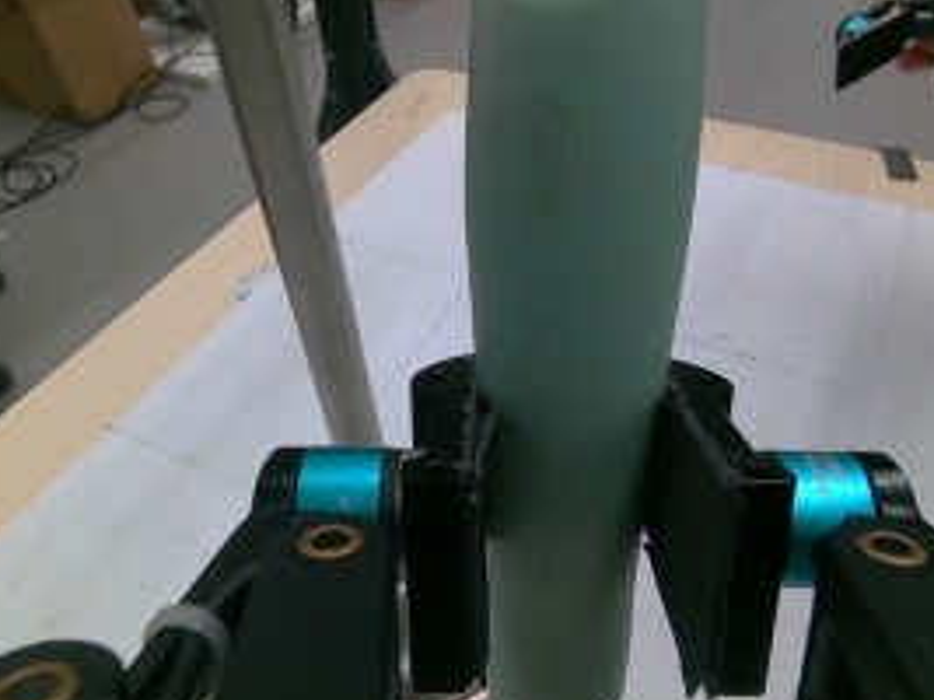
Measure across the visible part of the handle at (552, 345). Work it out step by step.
True span ≈ 2.3 cm
Edges: (475, 342), (671, 350)
Span in the image = √((671 − 475)² + (350 − 342)²) = 196 px
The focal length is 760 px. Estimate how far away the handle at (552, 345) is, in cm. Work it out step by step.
Distance from the camera = focal length × true span / span in the image = 760 × 2.3 / 196 = 8.9 cm
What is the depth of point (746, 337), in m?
0.459
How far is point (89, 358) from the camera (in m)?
0.488
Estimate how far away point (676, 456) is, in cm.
8.6
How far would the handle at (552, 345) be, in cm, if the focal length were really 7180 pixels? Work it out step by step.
Distance from the camera = focal length × true span / span in the image = 7180 × 2.3 / 196 = 84.3 cm
